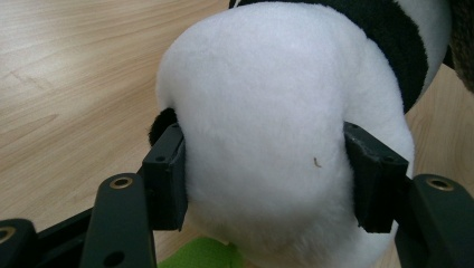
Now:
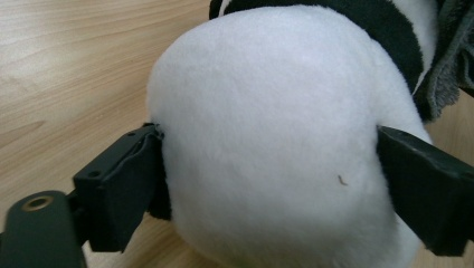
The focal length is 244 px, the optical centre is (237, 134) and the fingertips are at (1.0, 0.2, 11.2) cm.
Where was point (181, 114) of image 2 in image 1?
[179, 94]
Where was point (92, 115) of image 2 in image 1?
[100, 108]
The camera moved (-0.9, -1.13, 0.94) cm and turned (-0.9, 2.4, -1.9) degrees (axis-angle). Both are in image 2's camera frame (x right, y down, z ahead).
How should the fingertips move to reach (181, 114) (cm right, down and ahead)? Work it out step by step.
In image 1: (179, 94)
Lens distortion: small
Corrected for the turn = (179, 94) rotated by (0.9, -2.4, 1.9) degrees = (169, 87)
Shift in y = 87 - 114 = -27 px
Pixels from centre = 87 - 134 = -47 px
Depth = (focal length * move down - pixels from centre * move ahead) / shift = (244 * (-1.13) - (-47) * 0.94) / (-27) = (-275.72 - (-44.18)) / (-27) = -231.54 / (-27) = 8.6 cm
Right of the camera = (x - centre x) * depth / focal length = (181 - 237) * 8.6 / 244 = -2.0 cm
Down from the camera = (y - centre y) * depth / focal length = (114 - 134) * 8.6 / 244 = -0.7 cm
Offset = (right, down, depth) - fingertips = (-2.0, -0.7, 8.6) - (1.0, 0.2, 11.2) = (-3.0, -0.9, -2.6) cm
Between the fingers? maybe
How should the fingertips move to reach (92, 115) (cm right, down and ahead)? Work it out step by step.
In image 1: (100, 108)
Lens distortion: small
Corrected for the turn = (100, 108) rotated by (0.9, -2.4, 1.9) degrees = (87, 99)
Shift in y = 99 - 115 = -16 px
Pixels from centre = 99 - 134 = -35 px
Depth = (focal length * move down - pixels from centre * move ahead) / shift = (244 * (-1.13) - (-35) * 0.94) / (-16) = (-275.72 - (-32.9)) / (-16) = -242.82 / (-16) = 15.2 cm
Right of the camera = (x - centre x) * depth / focal length = (92 - 237) * 15.2 / 244 = -9.0 cm
Down from the camera = (y - centre y) * depth / focal length = (115 - 134) * 15.2 / 244 = -1.2 cm
Offset = (right, down, depth) - fingertips = (-9.0, -1.2, 15.2) - (1.0, 0.2, 11.2) = (-10.0, -1.4, 4.0) cm
Between the fingers? no
